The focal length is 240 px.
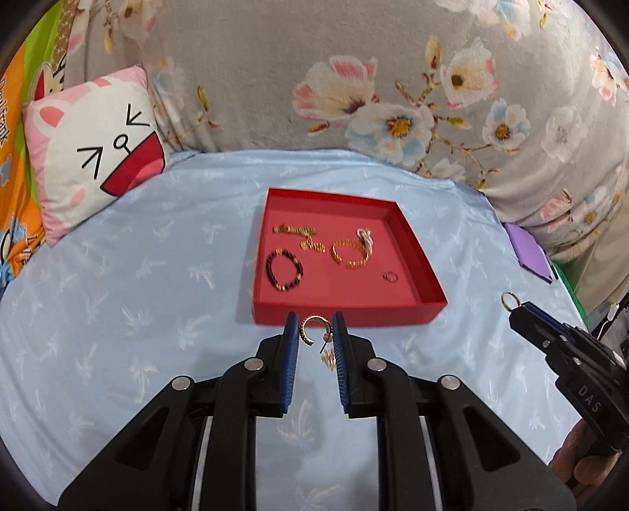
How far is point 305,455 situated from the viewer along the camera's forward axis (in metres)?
0.17

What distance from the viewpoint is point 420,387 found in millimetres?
68

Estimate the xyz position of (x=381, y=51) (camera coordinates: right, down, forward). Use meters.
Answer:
(0.140, -0.425, 0.358)

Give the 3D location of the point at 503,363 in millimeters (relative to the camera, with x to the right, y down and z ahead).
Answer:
(299, 172, 266)

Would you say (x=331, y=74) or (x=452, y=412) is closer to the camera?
(x=452, y=412)

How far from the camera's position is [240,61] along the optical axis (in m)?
0.38

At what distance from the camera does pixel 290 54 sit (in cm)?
37.5

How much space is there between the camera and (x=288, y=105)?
18.95 inches

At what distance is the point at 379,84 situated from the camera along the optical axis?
425 mm

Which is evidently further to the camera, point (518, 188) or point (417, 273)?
point (518, 188)

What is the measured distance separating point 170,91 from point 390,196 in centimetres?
60.5

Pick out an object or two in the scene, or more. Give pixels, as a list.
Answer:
- gold hoop earring (308,328)
- red tray (345,312)

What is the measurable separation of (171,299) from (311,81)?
1.639ft

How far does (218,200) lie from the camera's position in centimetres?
43.8

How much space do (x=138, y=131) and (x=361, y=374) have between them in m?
0.60

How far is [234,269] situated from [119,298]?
17.8 cm

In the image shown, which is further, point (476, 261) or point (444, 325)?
point (476, 261)

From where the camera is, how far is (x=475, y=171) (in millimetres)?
578
